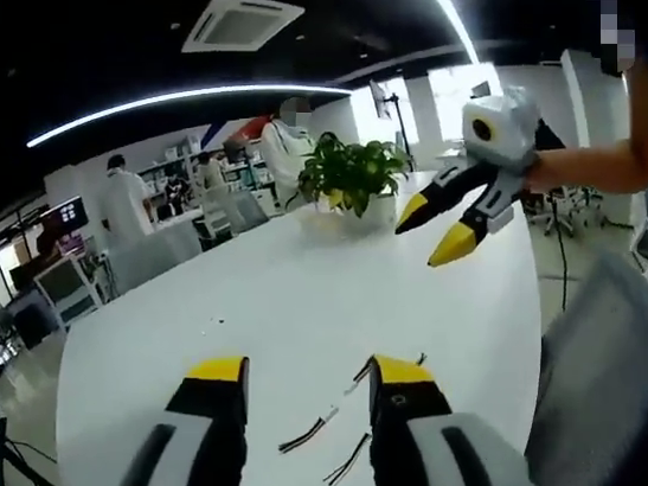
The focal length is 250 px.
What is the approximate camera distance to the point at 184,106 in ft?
12.494

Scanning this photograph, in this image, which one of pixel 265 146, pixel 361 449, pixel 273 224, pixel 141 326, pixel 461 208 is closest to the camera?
pixel 361 449

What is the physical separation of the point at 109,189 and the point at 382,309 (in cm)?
262.3

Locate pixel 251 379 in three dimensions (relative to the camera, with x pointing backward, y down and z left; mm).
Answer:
(-338, 215, 111)

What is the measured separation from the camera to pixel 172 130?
14.359 feet

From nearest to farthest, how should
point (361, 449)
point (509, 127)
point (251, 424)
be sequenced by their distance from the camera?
point (509, 127) → point (361, 449) → point (251, 424)

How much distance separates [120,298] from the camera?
0.759m

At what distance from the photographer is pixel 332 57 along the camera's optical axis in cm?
350.6

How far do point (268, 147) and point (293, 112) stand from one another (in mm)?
297

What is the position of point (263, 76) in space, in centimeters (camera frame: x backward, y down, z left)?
(-367.2, -299.2, 105.6)

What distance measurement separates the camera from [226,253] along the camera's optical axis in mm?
986

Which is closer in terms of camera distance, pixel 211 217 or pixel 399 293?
pixel 399 293

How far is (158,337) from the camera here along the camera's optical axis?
1.561ft

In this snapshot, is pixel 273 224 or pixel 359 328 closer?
pixel 359 328

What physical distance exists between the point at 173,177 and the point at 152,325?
5.242 meters

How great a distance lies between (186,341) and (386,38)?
456.4 centimetres

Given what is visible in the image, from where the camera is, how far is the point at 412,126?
447.7 centimetres

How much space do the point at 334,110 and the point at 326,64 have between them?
1537 mm

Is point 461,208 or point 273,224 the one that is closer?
point 461,208

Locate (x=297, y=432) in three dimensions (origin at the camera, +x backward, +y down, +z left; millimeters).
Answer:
(-241, 232, 29)

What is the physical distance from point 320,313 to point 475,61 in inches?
205.03

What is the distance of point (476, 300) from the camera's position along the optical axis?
38.5 centimetres

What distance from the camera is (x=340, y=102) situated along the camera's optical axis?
201.75 inches
